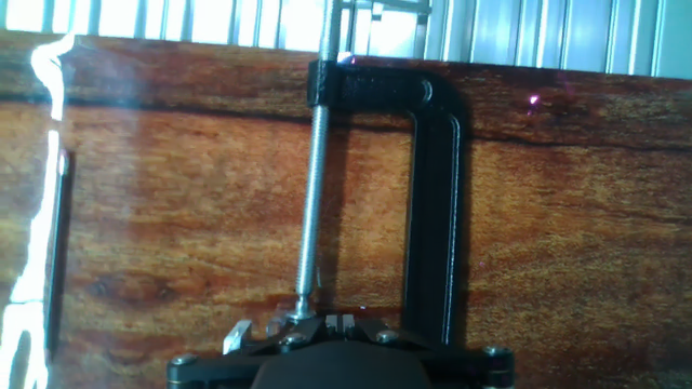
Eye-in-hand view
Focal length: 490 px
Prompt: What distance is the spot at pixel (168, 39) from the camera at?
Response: 42.0 centimetres

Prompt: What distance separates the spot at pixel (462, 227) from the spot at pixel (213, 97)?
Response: 23.9 centimetres

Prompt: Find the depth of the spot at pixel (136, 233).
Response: 41.9 centimetres

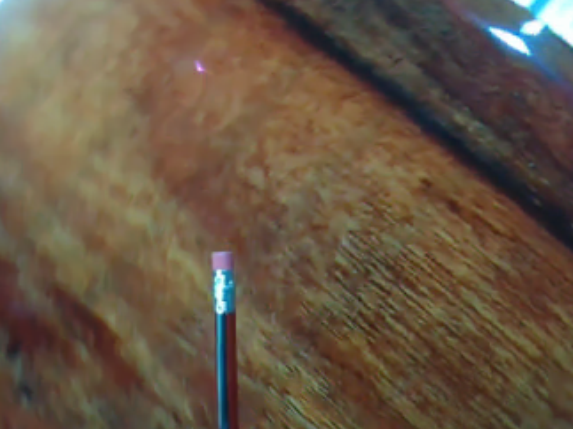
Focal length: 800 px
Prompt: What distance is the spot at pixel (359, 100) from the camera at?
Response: 33.8 centimetres

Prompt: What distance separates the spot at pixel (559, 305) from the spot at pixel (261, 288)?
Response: 12.2 centimetres

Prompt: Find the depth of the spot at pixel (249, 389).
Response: 34.0 centimetres

